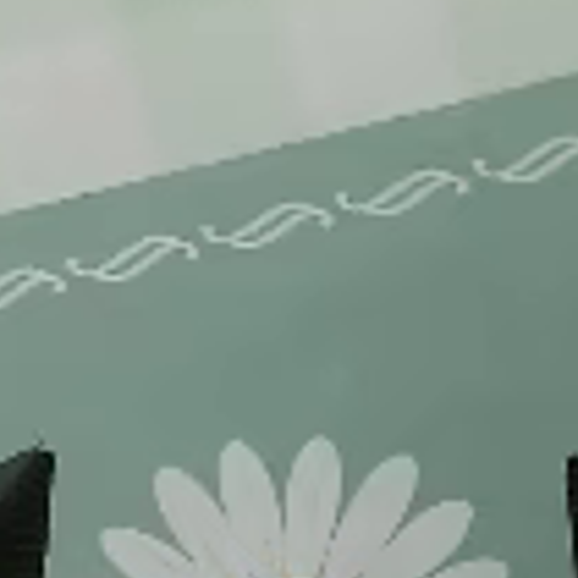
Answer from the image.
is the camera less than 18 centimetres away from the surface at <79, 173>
No
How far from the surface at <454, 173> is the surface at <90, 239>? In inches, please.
Looks like 3.6 inches.
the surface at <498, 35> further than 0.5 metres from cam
No
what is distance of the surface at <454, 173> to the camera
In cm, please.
About 32.8 centimetres from the camera.
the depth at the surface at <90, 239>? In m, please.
The depth is 0.335 metres.
